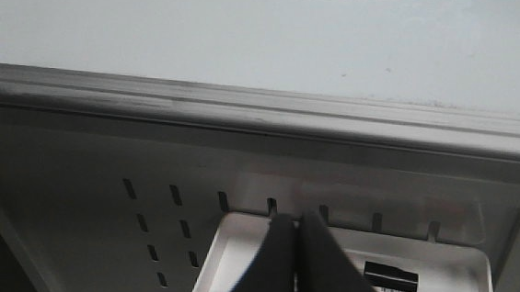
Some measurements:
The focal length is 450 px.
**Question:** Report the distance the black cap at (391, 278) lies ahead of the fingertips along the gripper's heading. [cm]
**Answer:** 16.7 cm or so.

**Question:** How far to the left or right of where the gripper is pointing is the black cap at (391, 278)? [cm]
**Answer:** Roughly 6.8 cm right for the black cap at (391, 278).

